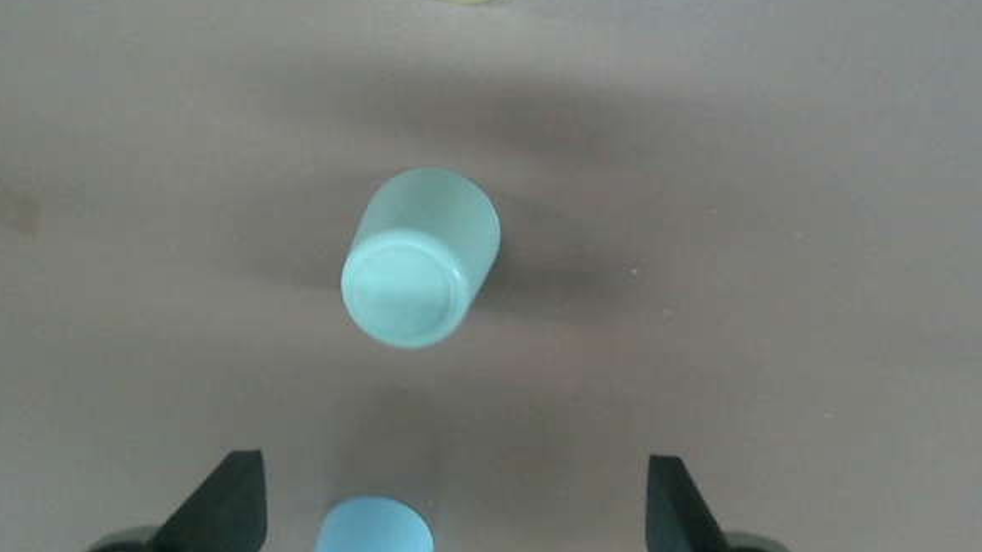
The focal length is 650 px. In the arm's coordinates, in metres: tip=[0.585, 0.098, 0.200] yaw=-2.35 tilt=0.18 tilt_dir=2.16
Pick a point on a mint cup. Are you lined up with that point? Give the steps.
Mint cup: pixel (417, 257)
Spot straight below the gripper: (493, 253)
Offset right in the image ≈ -0.029 m
Offset up in the image ≈ 0.016 m
Image right, in the arm's axes = (cos(yaw), sin(yaw)) = (cos(-2.35), sin(-2.35)) = (-0.703, -0.711)
Image up, in the arm's axes = (-sin(yaw), cos(yaw)) = (0.711, -0.703)
Move = offset right × image right + offset up × image up = -0.029 × (-0.703, -0.711) + 0.016 × (0.711, -0.703) = (0.032, 0.009) m
Target = tip + move = (0.585, 0.098) + (0.032, 0.009) = (0.617, 0.107) m
Distance to move = √(0.032² + 0.009²) = 0.033 m
Lined up (within 0.02 m)? 0.033 ≥ 0.02, so no
